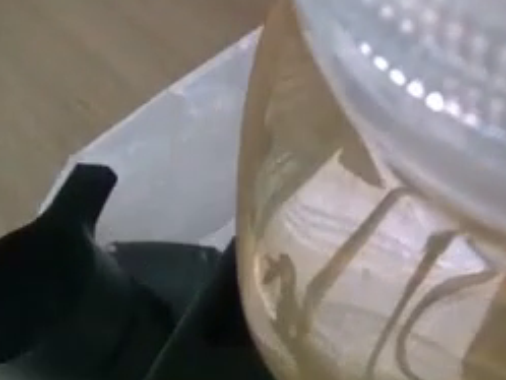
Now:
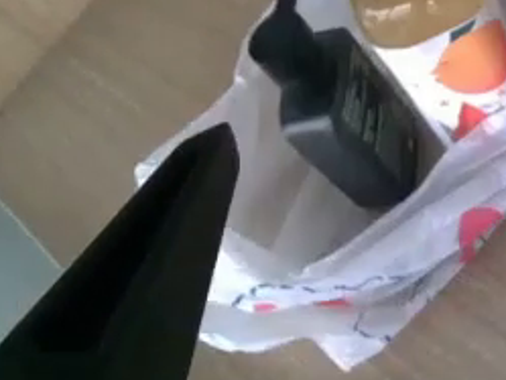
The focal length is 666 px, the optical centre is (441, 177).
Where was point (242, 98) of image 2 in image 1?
hidden
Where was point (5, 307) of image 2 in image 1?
out of view
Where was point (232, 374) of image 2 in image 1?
out of view
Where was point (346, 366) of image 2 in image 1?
out of view
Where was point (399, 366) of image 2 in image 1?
out of view
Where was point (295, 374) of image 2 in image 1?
out of view
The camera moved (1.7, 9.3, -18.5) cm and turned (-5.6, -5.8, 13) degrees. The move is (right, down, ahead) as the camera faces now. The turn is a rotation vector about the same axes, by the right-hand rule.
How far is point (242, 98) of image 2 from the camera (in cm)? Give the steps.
Same point in image 1: hidden, so can't triangulate
Depth by eye ~ 46.4 cm
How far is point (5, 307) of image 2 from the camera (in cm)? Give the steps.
Same point in image 1: out of view, so can't triangulate
Depth by eye ~ 149.9 cm
